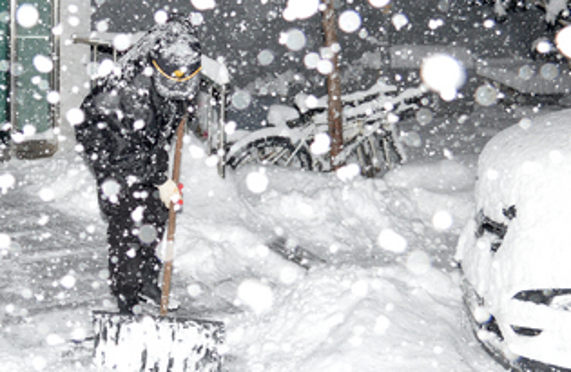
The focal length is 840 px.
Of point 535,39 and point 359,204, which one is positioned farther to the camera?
point 535,39

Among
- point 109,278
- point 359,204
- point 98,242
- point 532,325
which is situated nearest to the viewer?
point 532,325

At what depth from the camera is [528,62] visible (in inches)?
495

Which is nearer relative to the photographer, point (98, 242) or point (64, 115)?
point (98, 242)

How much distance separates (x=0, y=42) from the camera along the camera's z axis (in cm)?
808

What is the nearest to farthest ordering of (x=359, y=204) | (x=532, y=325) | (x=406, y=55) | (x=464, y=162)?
(x=532, y=325)
(x=359, y=204)
(x=464, y=162)
(x=406, y=55)

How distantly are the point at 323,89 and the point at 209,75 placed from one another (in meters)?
3.90

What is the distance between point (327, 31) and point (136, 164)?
13.2ft

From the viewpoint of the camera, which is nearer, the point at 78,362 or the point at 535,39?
the point at 78,362

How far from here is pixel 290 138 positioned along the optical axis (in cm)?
825

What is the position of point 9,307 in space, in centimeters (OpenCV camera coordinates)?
(-155, 69, 461)

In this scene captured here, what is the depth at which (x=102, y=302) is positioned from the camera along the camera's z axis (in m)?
4.85

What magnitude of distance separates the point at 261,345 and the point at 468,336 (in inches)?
42.3

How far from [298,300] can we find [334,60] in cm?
348

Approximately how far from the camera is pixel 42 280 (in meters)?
5.07

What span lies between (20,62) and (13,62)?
0.31 feet

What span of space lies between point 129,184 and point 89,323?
798 millimetres

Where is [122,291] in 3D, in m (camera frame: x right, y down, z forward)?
(-0.90, 0.58, 4.61)

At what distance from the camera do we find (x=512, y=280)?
3664 mm

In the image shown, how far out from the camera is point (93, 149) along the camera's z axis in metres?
4.41

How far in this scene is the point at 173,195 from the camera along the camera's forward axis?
4.48 metres

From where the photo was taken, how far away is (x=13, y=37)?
7.89 m

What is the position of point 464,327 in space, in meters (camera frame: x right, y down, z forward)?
(0.90, 0.72, 4.62)
